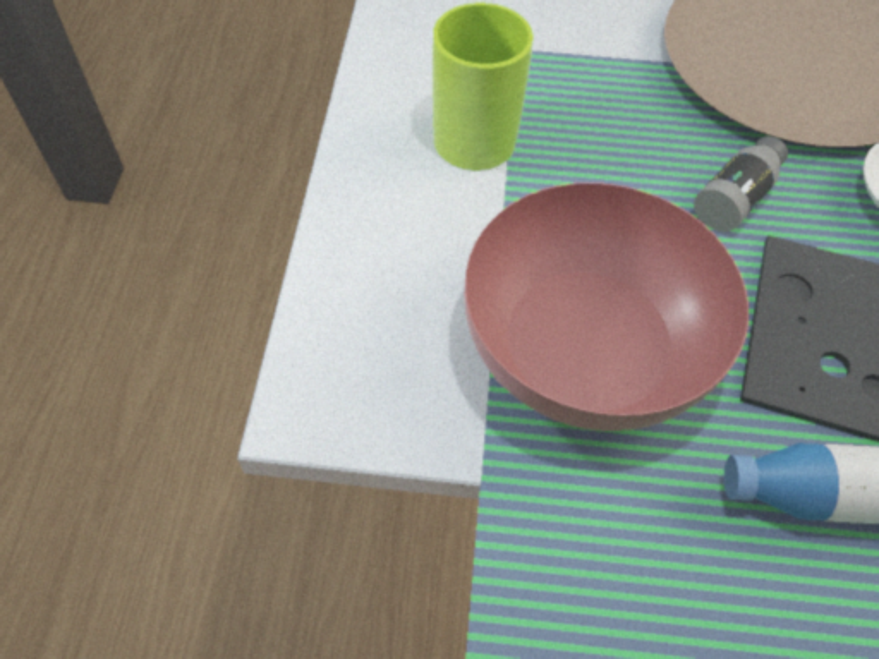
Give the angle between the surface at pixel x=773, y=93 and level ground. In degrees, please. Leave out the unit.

0

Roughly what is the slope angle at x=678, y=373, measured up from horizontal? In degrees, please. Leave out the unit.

37

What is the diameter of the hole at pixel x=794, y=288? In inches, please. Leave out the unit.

1.2

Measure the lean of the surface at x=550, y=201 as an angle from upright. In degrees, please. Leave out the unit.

6

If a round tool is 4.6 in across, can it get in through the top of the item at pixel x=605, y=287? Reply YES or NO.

YES

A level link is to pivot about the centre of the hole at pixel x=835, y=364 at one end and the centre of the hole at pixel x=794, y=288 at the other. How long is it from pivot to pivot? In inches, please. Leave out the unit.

2.9

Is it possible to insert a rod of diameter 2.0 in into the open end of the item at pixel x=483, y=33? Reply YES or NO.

YES

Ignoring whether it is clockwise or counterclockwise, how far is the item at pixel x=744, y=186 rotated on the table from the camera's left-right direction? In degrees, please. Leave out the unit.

49

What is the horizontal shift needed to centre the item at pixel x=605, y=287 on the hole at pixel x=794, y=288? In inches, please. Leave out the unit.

7.1

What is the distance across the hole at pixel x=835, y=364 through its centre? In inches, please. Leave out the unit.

0.9

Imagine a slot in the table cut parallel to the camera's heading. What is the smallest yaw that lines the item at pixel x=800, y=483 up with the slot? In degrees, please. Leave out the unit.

89

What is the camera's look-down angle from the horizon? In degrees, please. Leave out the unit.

57

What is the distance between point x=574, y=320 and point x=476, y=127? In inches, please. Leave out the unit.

7.3

